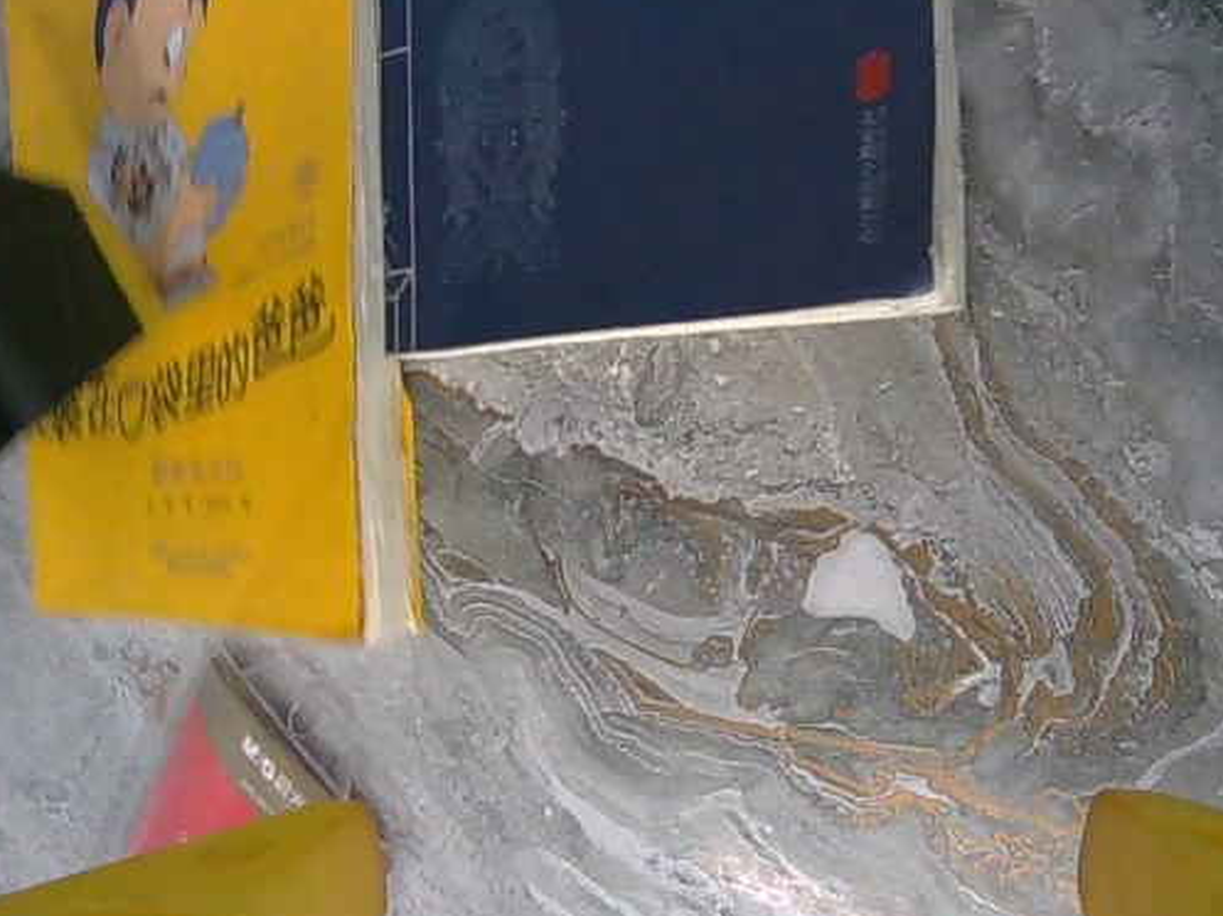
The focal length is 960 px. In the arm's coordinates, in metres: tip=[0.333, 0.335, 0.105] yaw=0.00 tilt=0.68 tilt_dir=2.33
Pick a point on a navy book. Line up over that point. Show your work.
Navy book: pixel (673, 104)
Going straight down, the gripper lands at: (963, 694)
Offset right in the image ~ -0.046 m
Offset up in the image ~ 0.107 m
Image right, in the arm's axes = (cos(yaw), sin(yaw)) = (cos(0.00), sin(0.00)) = (1.000, 0.000)
Image up, in the arm's axes = (-sin(yaw), cos(yaw)) = (0.000, 1.000)
Move = offset right * image right + offset up * image up = -0.046 * (1.000, 0.000) + 0.107 * (0.000, 1.000) = (-0.046, 0.107) m
Target = tip + move = (0.333, 0.335) + (-0.046, 0.107) = (0.287, 0.442) m
Length of the move = sqrt((-0.046)**2 + 0.107**2) = 0.116 m
Lined up before the move (within 0.02 m)? 0.116 >= 0.02, so no
